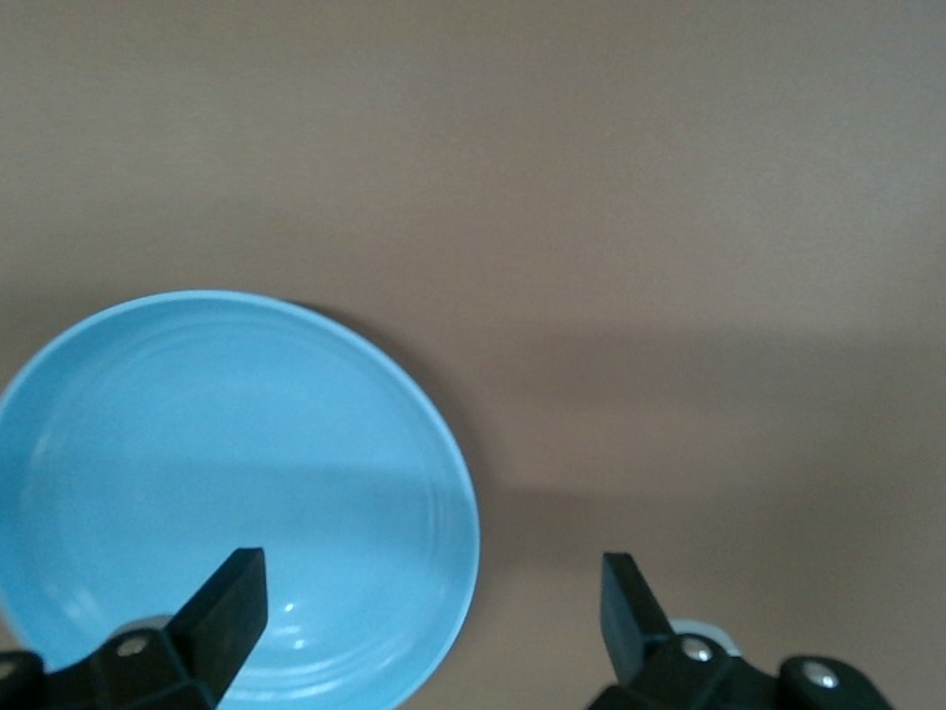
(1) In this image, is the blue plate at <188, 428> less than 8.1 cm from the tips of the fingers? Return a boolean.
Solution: False
